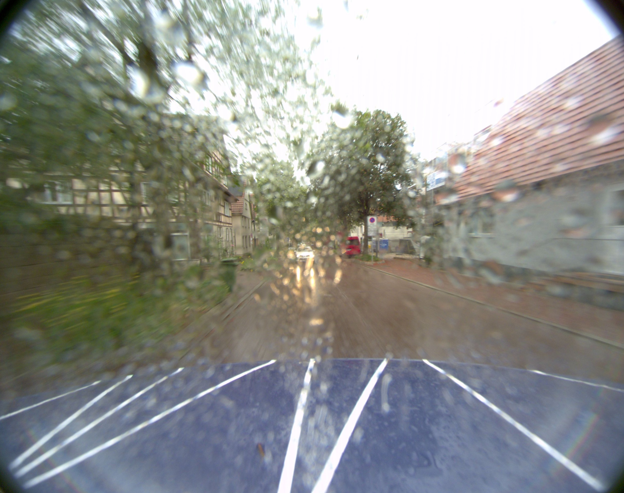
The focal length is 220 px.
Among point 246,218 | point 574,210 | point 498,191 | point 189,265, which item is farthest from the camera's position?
point 246,218

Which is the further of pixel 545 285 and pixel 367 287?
pixel 367 287

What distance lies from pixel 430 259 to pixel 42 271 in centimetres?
1472

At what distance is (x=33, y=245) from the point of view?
4444 millimetres

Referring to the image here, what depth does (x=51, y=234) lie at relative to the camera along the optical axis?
473 centimetres

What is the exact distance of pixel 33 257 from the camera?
4452mm

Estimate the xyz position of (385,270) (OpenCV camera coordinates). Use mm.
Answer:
(4392, 1299, 13402)

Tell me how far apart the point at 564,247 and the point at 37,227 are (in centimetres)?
1217

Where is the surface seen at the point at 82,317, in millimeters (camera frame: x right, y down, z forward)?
(-3432, 1021, 3266)

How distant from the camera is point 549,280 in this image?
19.4 ft

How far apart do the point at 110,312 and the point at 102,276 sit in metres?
3.91

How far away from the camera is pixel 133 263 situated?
6.58 metres

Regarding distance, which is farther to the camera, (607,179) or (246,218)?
(246,218)

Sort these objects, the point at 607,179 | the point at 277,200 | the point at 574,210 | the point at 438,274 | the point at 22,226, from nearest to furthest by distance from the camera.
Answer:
the point at 22,226 < the point at 607,179 < the point at 574,210 < the point at 438,274 < the point at 277,200

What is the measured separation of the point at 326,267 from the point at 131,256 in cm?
1117

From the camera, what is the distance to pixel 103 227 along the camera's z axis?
20.2 feet

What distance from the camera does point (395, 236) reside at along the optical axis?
36.9 m

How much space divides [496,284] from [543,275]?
163cm

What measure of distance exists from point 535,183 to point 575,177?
102 centimetres

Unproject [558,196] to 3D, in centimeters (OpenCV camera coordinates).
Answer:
(640, -137, 571)

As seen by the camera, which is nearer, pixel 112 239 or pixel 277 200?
pixel 112 239

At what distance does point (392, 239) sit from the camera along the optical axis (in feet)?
111

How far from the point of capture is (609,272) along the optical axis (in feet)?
15.9
